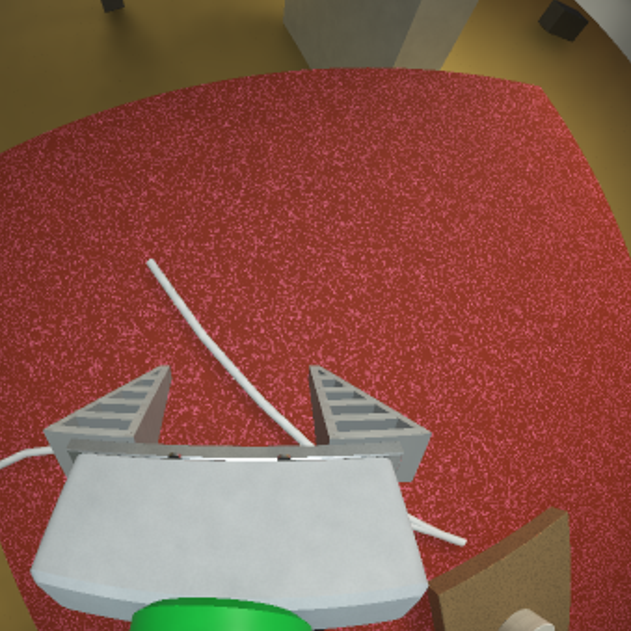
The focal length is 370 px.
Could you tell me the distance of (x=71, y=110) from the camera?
40.71 inches

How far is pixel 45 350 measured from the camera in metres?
0.24

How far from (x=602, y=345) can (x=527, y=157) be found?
234mm

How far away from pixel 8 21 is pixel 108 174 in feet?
7.95

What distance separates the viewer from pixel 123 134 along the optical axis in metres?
0.29

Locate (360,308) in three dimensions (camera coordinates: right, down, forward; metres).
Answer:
(0.035, -0.006, 0.291)

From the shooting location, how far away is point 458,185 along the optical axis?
1.119 feet

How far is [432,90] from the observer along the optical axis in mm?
373

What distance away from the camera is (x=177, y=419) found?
0.25 m

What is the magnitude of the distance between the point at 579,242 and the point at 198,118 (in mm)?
440

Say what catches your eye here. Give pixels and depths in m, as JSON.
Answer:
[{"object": "box", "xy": [486, 605], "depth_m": 0.227}]

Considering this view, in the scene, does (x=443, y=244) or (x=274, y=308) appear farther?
(x=443, y=244)

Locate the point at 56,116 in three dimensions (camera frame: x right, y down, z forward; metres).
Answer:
(-0.941, -0.797, 1.020)

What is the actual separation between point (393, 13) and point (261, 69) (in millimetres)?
693

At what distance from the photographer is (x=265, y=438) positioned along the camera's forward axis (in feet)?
0.84

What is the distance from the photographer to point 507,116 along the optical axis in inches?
15.37
